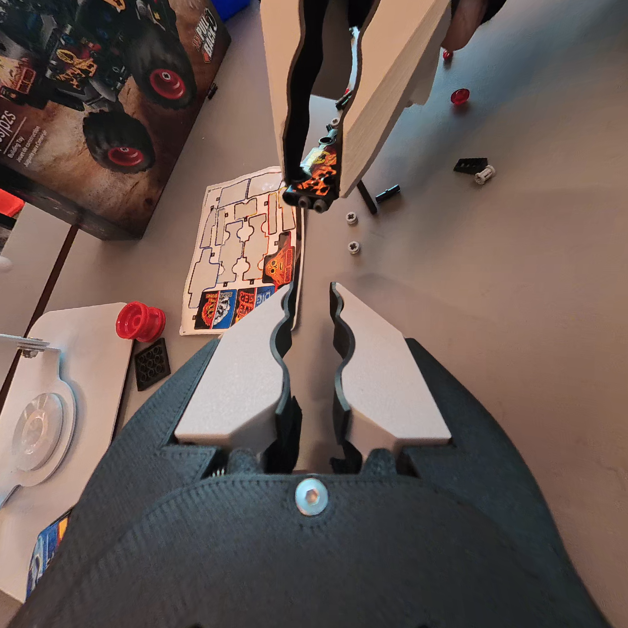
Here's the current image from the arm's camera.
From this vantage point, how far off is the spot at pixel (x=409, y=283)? about 15.7cm
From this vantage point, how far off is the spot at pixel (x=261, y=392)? about 7.4cm
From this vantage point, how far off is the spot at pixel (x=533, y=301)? about 13.2cm
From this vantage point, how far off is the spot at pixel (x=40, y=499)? about 21.3cm
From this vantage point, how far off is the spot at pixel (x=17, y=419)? about 25.1cm
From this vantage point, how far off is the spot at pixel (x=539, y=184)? about 14.5cm
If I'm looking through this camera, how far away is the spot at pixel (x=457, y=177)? about 16.4cm
